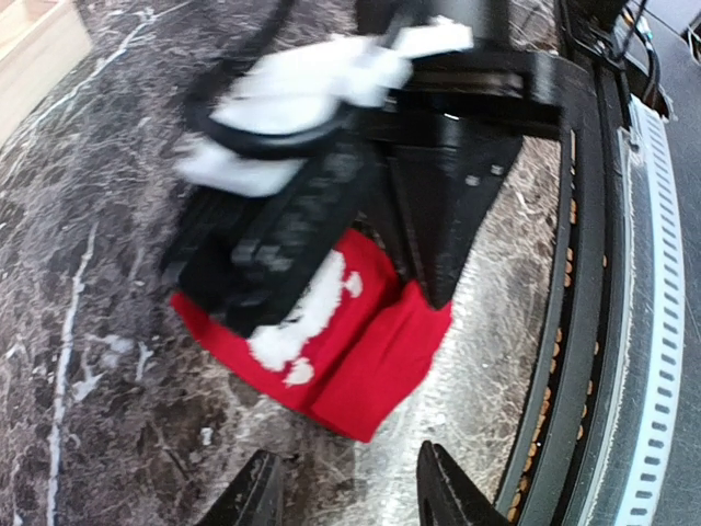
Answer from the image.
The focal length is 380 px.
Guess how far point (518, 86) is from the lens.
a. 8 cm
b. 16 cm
a
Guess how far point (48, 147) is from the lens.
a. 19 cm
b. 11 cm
a
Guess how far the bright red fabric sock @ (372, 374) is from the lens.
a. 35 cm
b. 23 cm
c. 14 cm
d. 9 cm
c
